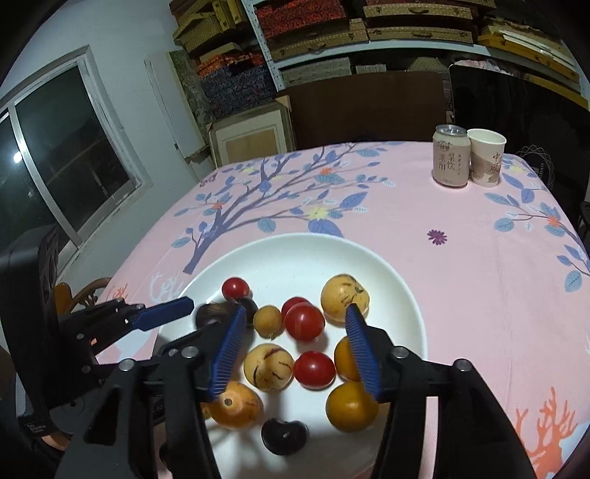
Relative to the camera, is the spot at pixel (155, 275) farther off than the spot at pixel (158, 412)? Return a boolean. Answer: True
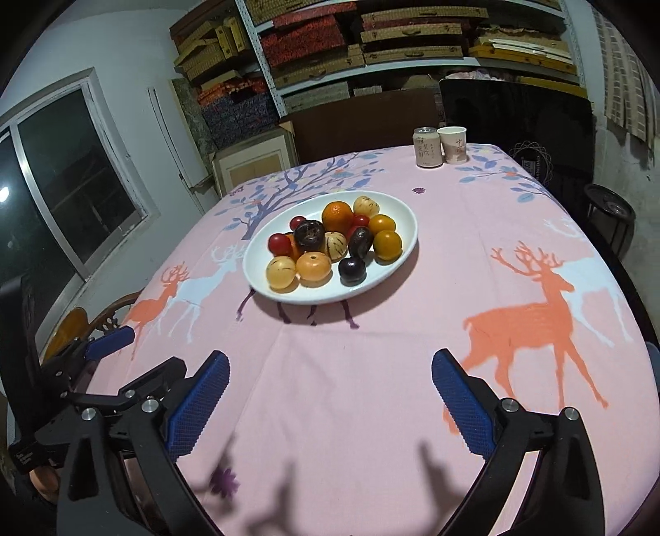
Relative to the camera, is the spot at pixel (253, 277) farther off than the spot at pixel (385, 322)? Return a boolean. Answer: True
